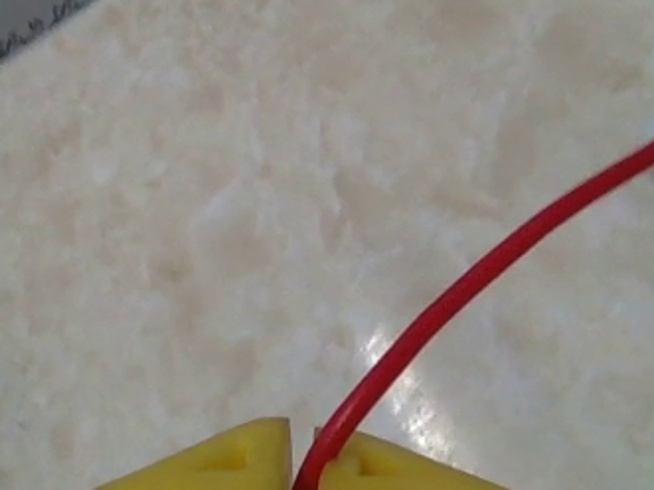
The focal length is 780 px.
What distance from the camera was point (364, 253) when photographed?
43.0cm

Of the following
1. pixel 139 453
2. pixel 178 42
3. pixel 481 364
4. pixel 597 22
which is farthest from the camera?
pixel 178 42

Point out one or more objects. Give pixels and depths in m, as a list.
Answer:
- pale marbled table (251, 83): 0.516 m

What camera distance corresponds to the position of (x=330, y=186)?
0.457m

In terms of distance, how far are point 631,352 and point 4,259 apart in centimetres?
38.3

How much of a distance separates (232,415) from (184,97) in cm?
23.0

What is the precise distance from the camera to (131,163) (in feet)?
1.695

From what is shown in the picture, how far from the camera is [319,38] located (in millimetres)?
516

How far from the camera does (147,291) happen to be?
46.4 centimetres

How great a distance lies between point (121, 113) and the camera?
0.542 meters

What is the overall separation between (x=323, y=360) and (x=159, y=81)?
9.91 inches

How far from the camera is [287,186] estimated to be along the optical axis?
1.532 feet

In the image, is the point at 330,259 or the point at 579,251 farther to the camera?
the point at 330,259

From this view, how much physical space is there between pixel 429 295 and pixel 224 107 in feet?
0.655

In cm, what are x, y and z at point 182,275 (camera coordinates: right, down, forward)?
(-8.5, 1.8, 46.0)

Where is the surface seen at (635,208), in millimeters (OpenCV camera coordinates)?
(154, -19, 395)

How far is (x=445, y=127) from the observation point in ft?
1.483

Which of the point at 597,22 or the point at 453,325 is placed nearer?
the point at 453,325
